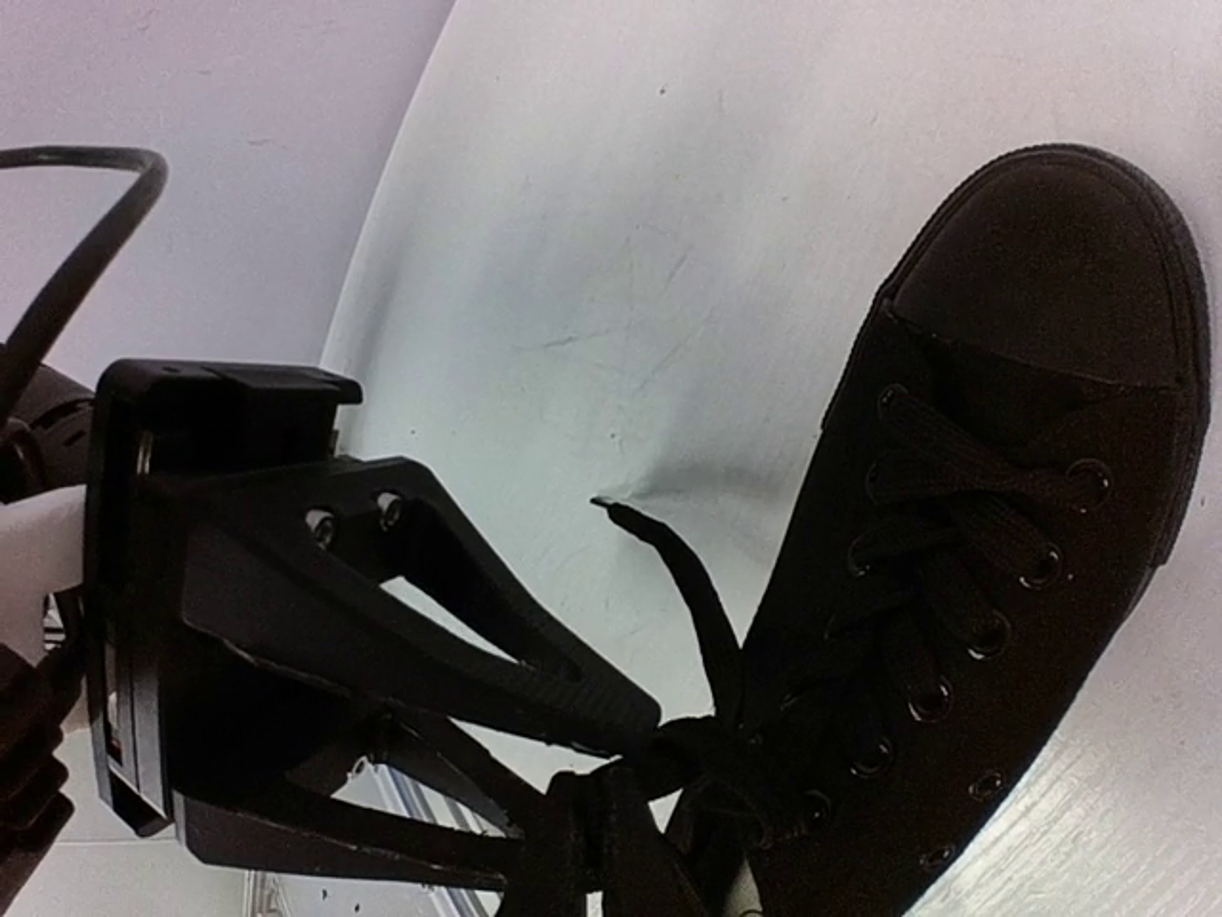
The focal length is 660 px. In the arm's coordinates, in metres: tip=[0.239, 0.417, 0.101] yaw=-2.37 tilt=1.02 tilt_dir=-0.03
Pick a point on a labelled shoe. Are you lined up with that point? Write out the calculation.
Labelled shoe: pixel (990, 507)
Where the gripper would land if lowered vertically: (611, 788)
Gap right in the image ≈ 0.043 m
Gap up in the image ≈ 0.044 m
Image right, in the arm's axes = (cos(yaw), sin(yaw)) = (cos(-2.37), sin(-2.37)) = (-0.717, -0.697)
Image up, in the arm's axes = (-sin(yaw), cos(yaw)) = (0.697, -0.717)
Move = gap right × image right + gap up × image up = 0.043 × (-0.717, -0.697) + 0.044 × (0.697, -0.717) = (0.000, -0.062) m
Target = tip + move = (0.239, 0.417) + (0.000, -0.062) = (0.239, 0.355) m
Distance to move = √(0.000² + (-0.062)²) = 0.062 m
Lined up (within 0.02 m)? 0.062 ≥ 0.02, so no
